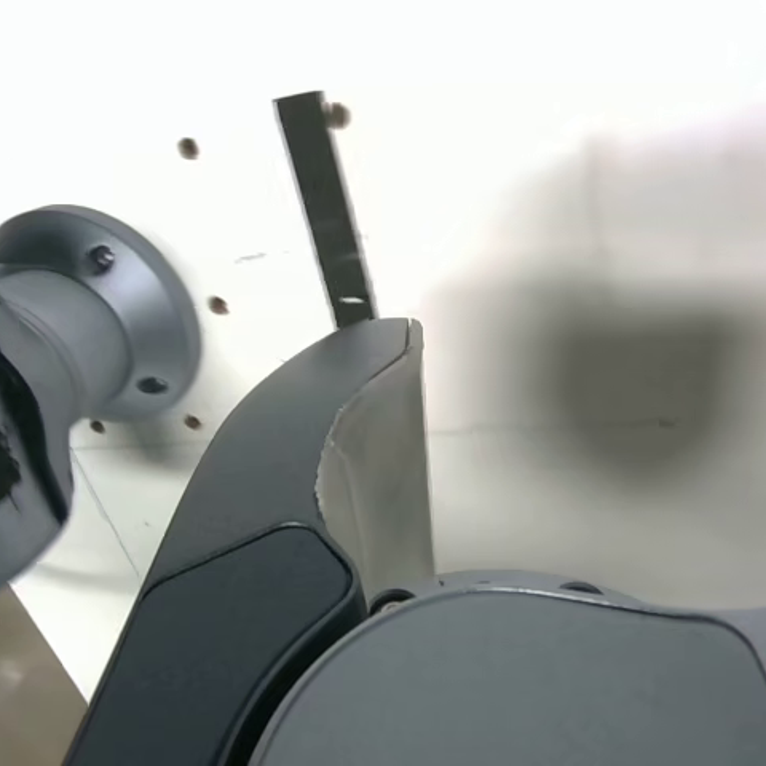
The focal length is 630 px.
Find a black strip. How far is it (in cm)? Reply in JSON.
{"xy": [300, 112], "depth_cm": 23.1}
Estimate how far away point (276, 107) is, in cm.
23.1
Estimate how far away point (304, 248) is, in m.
0.257
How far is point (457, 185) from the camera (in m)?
0.233
